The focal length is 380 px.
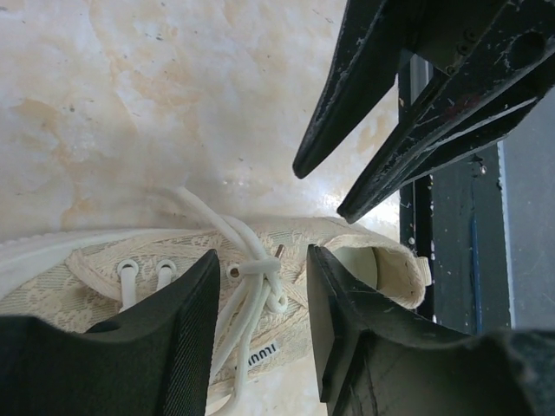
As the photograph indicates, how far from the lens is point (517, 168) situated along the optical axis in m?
0.445

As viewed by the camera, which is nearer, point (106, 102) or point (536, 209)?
point (106, 102)

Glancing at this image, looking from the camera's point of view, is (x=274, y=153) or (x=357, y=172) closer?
(x=274, y=153)

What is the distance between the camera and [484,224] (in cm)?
38.9

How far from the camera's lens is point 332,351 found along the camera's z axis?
9.1 cm

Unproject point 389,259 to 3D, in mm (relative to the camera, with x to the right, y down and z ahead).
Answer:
(65, 30, 220)

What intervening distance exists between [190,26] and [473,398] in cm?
26.5

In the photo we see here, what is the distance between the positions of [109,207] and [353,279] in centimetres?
14.9

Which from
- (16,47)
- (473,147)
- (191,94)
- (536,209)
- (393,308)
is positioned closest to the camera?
(393,308)

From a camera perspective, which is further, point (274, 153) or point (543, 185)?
point (543, 185)

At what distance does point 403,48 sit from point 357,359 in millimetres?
131

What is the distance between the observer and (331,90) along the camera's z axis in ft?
0.451

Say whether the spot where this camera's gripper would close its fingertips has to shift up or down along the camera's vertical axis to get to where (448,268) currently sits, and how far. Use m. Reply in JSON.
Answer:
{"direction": "down", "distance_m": 0.037}

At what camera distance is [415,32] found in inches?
6.03

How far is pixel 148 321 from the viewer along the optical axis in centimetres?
7.4

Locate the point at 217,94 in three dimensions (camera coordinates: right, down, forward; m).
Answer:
(-0.041, -0.077, 0.251)

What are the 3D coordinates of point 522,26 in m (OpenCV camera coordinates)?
(0.063, -0.047, 0.097)

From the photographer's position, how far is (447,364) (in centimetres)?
4.1

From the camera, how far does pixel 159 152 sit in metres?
0.224

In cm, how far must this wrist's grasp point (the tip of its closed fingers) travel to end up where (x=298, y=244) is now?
4.4

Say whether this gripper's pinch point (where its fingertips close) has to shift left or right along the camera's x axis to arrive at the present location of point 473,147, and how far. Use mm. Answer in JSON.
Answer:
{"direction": "right", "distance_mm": 84}

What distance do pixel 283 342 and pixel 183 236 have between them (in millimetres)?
69

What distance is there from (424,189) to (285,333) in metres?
0.240

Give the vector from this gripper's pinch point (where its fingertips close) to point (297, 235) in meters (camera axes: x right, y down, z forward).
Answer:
(0.014, -0.005, 0.044)

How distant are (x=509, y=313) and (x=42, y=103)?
1.446 ft

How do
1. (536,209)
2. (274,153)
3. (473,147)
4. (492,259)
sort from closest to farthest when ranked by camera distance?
(473,147) < (274,153) < (492,259) < (536,209)

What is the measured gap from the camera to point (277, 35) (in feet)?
0.943
